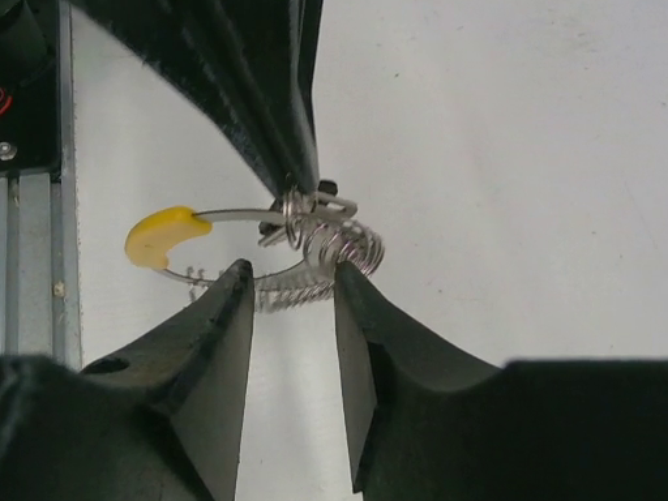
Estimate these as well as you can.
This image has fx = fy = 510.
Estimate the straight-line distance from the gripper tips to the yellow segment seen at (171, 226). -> 47 millimeters
